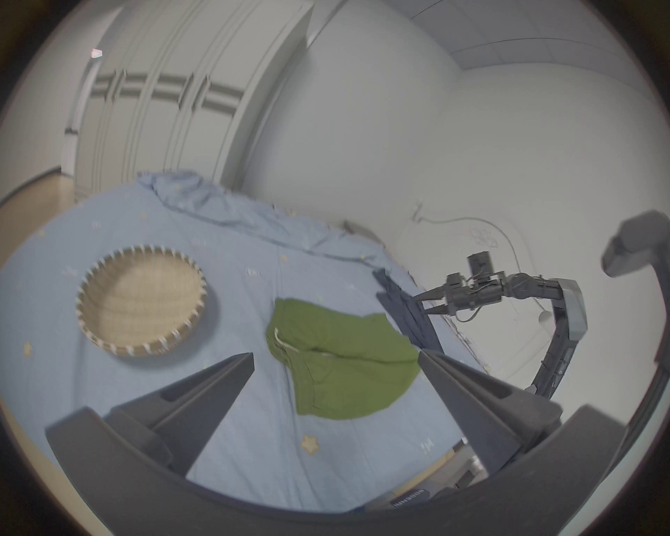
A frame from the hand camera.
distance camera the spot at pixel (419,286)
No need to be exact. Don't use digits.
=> one thousand two hundred forty-one millimetres
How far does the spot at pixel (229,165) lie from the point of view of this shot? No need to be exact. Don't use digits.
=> one thousand one hundred eight millimetres
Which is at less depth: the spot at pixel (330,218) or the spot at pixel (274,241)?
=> the spot at pixel (274,241)
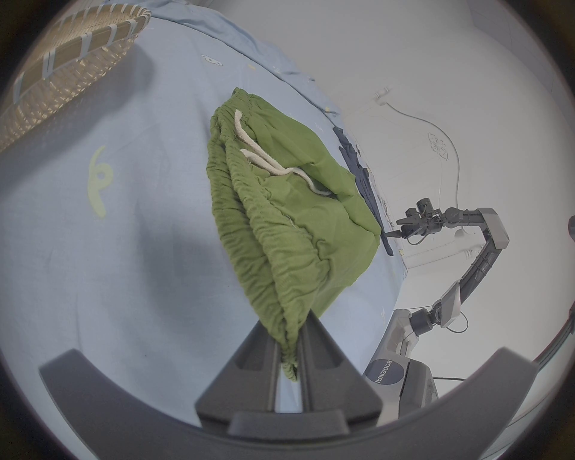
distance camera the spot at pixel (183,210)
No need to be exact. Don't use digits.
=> one hundred five millimetres
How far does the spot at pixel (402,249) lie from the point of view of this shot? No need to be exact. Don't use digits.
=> eight hundred fifty-one millimetres
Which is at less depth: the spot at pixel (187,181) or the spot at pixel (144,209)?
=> the spot at pixel (144,209)
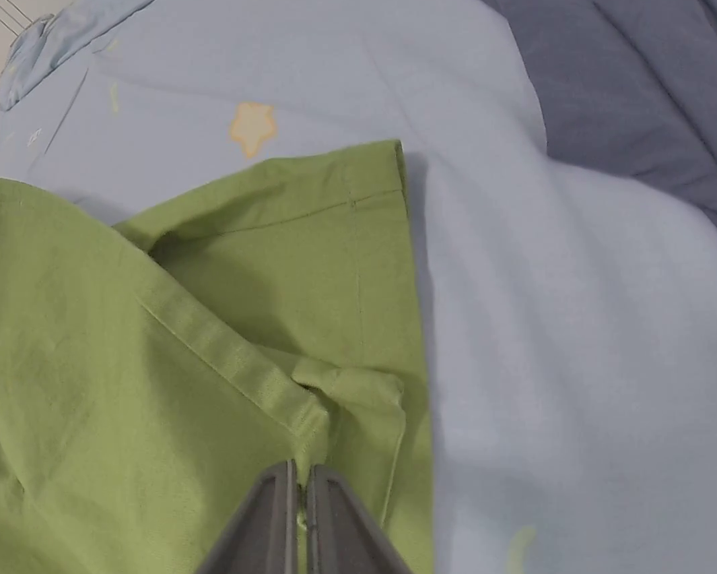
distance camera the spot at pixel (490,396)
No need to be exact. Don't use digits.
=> one hundred five millimetres
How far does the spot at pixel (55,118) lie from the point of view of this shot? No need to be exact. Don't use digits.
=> three hundred thirty-five millimetres
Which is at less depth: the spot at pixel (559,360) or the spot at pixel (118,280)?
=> the spot at pixel (559,360)
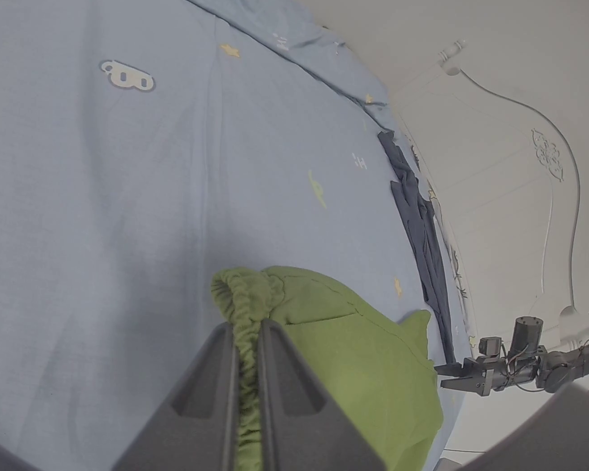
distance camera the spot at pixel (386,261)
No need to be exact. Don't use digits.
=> three hundred eighty millimetres
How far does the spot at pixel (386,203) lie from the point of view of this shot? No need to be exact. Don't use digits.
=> four hundred eighty-two millimetres
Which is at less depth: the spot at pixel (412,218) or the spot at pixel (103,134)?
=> the spot at pixel (103,134)
